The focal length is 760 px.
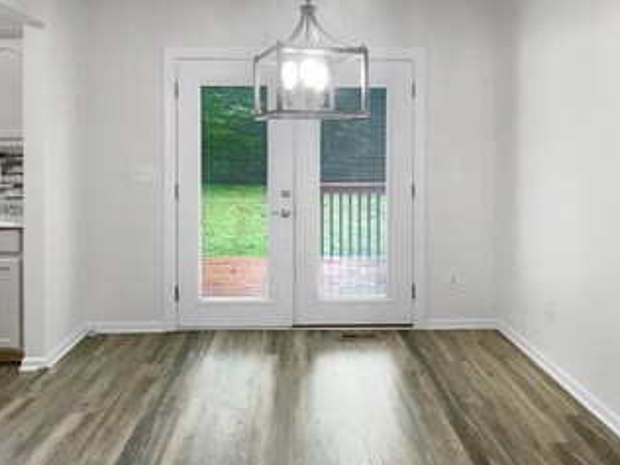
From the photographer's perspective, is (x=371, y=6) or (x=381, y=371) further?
(x=371, y=6)

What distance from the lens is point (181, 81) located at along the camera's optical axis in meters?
5.57

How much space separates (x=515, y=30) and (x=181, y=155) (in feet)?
8.22

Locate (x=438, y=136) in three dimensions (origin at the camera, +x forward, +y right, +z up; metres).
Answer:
(5.67, 0.95, 0.71)

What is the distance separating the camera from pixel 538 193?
15.8ft

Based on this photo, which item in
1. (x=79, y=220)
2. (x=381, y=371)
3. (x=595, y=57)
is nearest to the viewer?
(x=595, y=57)

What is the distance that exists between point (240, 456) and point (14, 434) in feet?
3.64

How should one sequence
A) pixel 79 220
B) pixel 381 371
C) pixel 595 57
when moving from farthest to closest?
pixel 79 220
pixel 381 371
pixel 595 57

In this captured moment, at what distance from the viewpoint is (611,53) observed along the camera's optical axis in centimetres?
367

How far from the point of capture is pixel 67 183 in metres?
5.08

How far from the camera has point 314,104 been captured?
2921mm

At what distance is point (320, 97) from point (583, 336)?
6.81ft

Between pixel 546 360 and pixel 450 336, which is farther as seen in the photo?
pixel 450 336

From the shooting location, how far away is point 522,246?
5128mm

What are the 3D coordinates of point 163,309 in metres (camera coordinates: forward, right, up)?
(5.63, -1.08, -0.57)

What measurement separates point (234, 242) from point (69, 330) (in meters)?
1.33

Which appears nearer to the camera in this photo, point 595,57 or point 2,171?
point 595,57

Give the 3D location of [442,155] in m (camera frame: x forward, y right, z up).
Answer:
(5.68, 0.98, 0.57)

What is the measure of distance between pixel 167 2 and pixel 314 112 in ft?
10.1

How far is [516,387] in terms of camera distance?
4.23 metres

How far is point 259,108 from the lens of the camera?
122 inches

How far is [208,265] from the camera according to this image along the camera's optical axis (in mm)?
5701

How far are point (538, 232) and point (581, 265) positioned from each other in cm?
78
